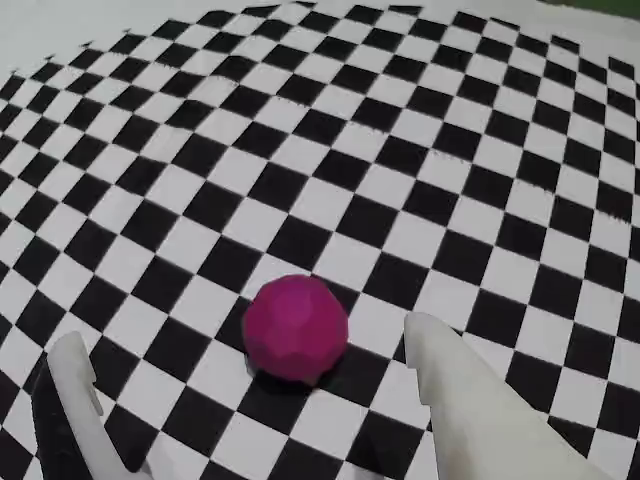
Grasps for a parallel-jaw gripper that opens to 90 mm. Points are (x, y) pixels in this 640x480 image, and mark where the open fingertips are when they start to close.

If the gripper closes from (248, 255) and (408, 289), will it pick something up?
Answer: No

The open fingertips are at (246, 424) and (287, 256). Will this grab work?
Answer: Yes

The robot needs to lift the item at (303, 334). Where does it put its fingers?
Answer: [[214, 350], [380, 331]]

